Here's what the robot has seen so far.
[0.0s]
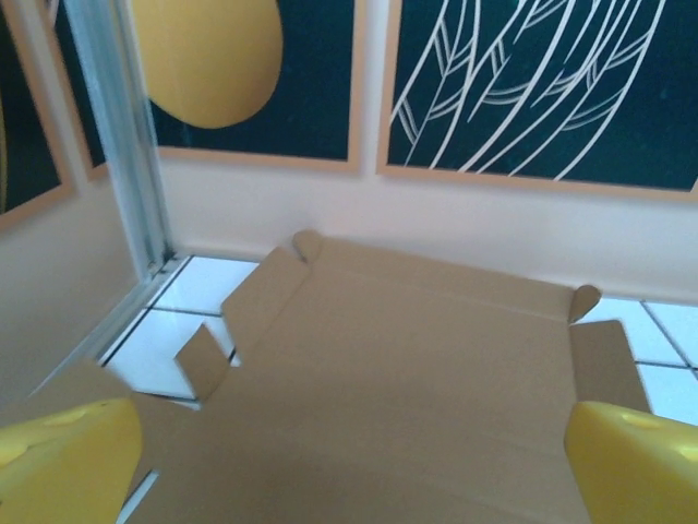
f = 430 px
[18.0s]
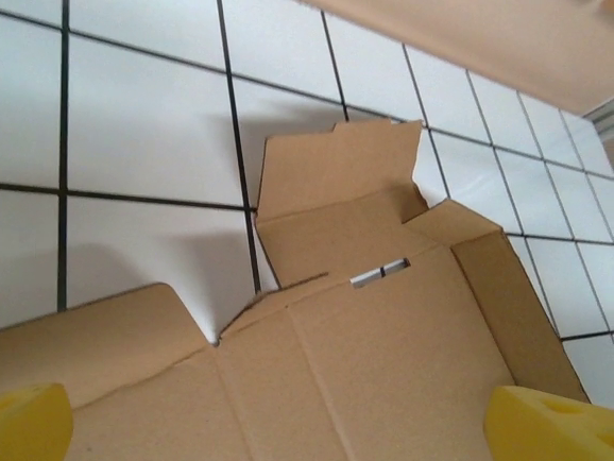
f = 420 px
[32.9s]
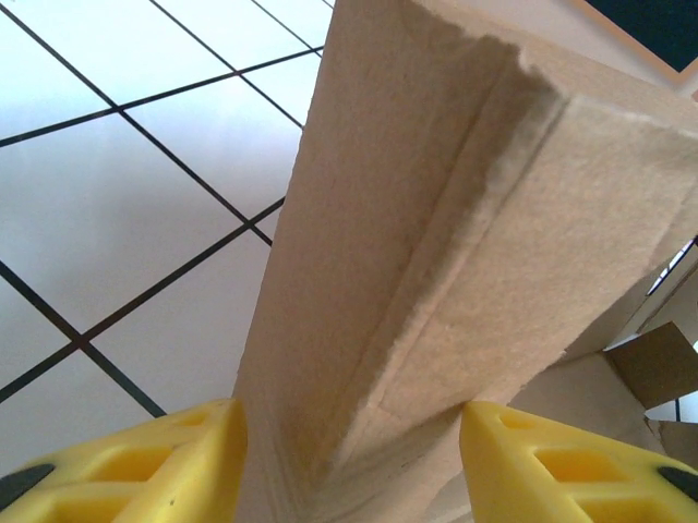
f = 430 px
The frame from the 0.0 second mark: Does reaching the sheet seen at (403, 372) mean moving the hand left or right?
right
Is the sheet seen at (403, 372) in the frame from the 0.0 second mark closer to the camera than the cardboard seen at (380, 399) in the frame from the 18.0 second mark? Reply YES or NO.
NO
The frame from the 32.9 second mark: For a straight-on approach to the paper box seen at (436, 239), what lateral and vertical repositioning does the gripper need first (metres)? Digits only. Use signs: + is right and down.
0.010, -0.051
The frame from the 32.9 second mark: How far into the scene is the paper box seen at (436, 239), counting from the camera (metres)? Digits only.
0.054
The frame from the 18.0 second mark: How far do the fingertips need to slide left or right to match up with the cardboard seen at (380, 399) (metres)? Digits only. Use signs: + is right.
0.064
